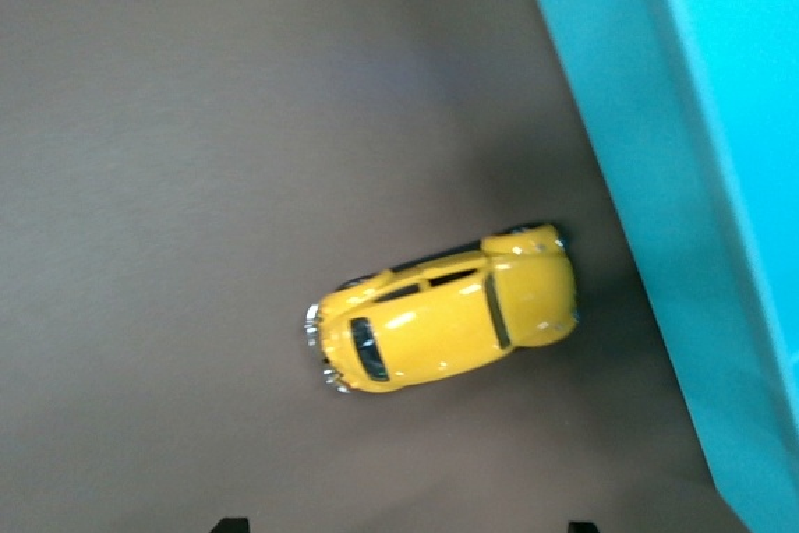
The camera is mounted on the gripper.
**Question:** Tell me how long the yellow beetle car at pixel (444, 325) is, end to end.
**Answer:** It measures roughly 104 millimetres.

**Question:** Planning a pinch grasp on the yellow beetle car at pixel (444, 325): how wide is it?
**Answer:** Best guess: 45 millimetres.

